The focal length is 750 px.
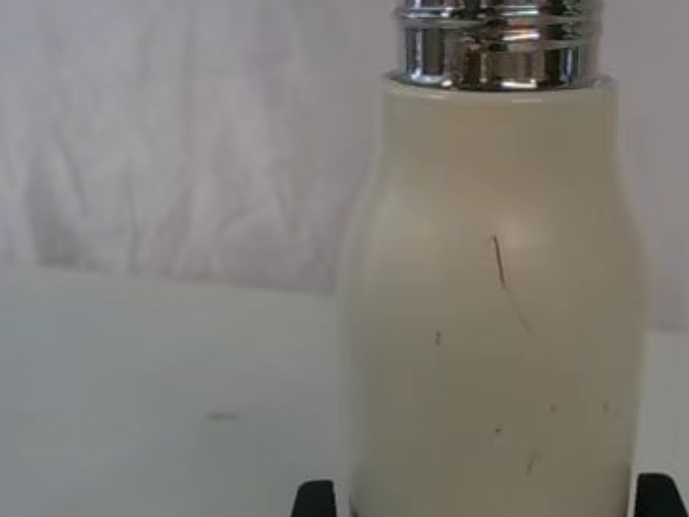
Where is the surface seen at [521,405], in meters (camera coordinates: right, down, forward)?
(0.032, 0.027, 0.135)

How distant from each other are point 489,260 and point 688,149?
1.381 feet

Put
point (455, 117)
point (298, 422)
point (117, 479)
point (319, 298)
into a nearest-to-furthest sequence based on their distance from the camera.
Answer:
point (455, 117) < point (117, 479) < point (298, 422) < point (319, 298)

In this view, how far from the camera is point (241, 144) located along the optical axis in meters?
0.622

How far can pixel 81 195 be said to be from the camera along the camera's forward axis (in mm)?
700

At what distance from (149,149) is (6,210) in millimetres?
173

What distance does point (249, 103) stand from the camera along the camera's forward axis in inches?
23.88

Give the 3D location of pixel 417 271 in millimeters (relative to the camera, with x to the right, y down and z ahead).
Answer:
(13, 2, 134)

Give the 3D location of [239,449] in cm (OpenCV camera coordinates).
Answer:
(-5.2, 9.6, 39.0)

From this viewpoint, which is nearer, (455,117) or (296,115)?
(455,117)

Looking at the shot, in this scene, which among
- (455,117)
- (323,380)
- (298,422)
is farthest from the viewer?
(323,380)

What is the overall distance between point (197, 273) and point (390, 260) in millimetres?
562

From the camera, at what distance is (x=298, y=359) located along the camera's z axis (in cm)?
47.7

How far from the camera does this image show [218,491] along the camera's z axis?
36.0 cm

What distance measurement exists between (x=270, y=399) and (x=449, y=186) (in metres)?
0.322

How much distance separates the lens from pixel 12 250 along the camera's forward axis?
0.753 m

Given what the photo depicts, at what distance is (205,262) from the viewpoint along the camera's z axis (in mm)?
676

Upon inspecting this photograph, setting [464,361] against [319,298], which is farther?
[319,298]

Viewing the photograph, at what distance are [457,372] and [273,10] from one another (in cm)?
48.8

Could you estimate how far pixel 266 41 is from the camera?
1.911 ft

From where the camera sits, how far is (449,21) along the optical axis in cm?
13.3

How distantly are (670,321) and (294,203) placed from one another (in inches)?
12.15
